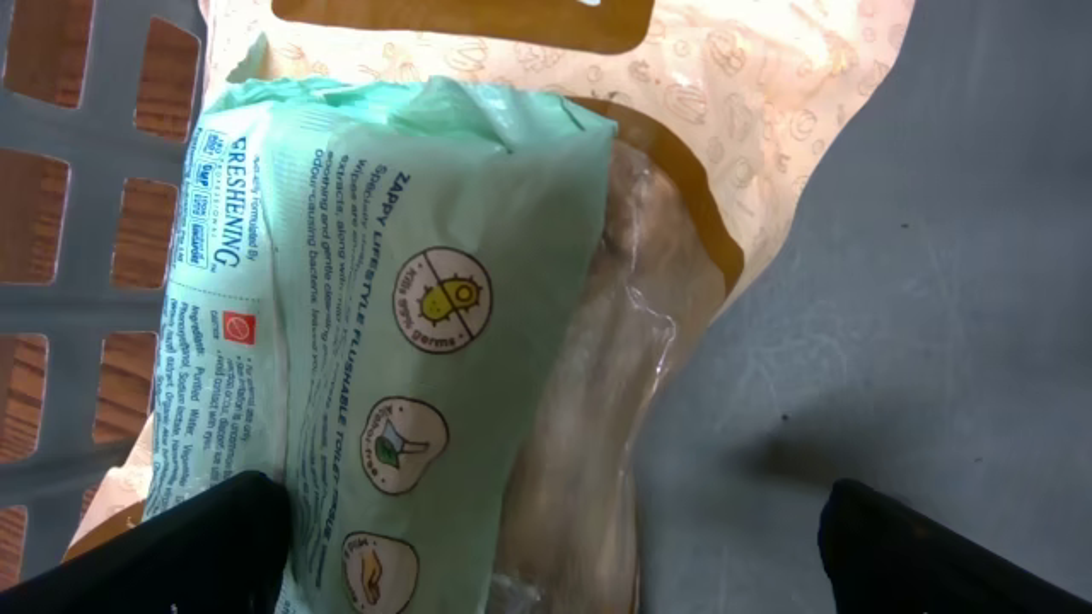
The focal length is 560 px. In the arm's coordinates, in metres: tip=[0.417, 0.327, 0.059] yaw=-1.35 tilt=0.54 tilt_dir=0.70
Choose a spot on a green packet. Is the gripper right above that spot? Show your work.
Green packet: at (388, 229)
Spot straight below the gripper: (542, 504)
Offset right in the image ≈ -0.012 m
Offset up in the image ≈ 0.043 m
Image right, in the arm's axes = (cos(yaw), sin(yaw)) = (cos(-1.35), sin(-1.35)) = (0.219, -0.976)
Image up, in the arm's axes = (-sin(yaw), cos(yaw)) = (0.976, 0.219)
Move = offset right × image right + offset up × image up = -0.012 × (0.219, -0.976) + 0.043 × (0.976, 0.219) = (0.039, 0.021) m
Target = tip + move = (0.417, 0.327) + (0.039, 0.021) = (0.456, 0.348) m
Distance to move = √(0.039² + 0.021²) = 0.044 m
Lined up (within 0.02 m)? 0.044 ≥ 0.02, so no
